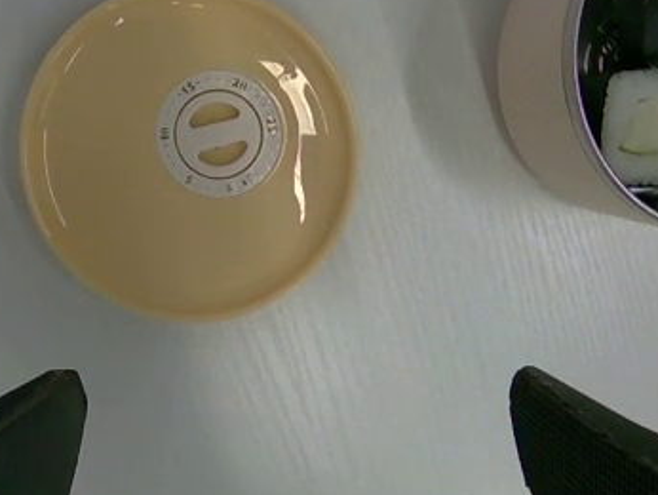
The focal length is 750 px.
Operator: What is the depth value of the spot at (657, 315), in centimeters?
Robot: 31.1 cm
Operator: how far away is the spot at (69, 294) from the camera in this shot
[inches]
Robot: 10.4 in
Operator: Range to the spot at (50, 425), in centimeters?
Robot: 12.7 cm
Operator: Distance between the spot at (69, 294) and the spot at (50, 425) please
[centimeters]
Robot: 14.5 cm
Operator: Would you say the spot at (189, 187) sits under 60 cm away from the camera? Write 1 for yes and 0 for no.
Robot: 1
